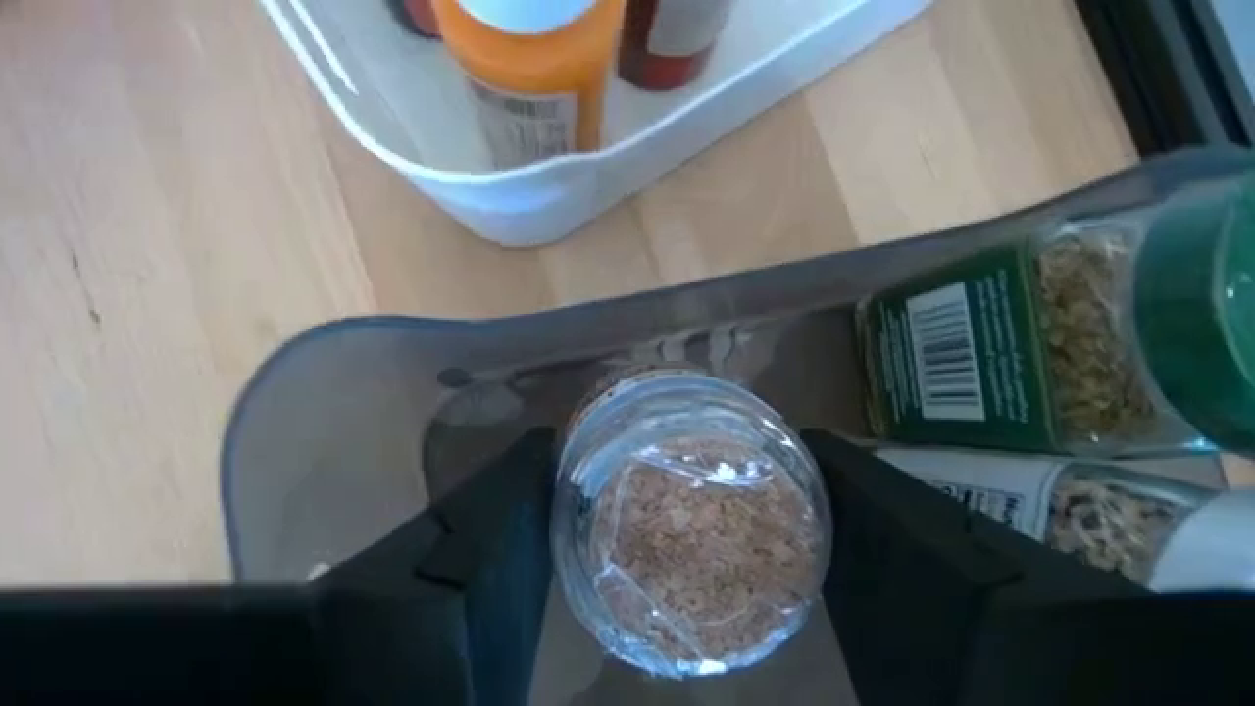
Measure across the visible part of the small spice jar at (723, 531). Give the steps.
Actual span ≈ 3.6 cm
Edges: (553, 503), (828, 549)
Span in the image = √((828 − 553)² + (549 − 503)²) = 279 px
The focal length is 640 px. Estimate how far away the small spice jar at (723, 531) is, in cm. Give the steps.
Distance from the camera = focal length × actual span ÷ span in the image = 640 × 3.6 ÷ 279 = 8.3 cm
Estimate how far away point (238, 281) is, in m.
0.178
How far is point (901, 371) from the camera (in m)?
0.153
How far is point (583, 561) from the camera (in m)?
0.079
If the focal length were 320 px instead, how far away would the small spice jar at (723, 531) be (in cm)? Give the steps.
Distance from the camera = focal length × actual span ÷ span in the image = 320 × 3.6 ÷ 279 = 4.1 cm
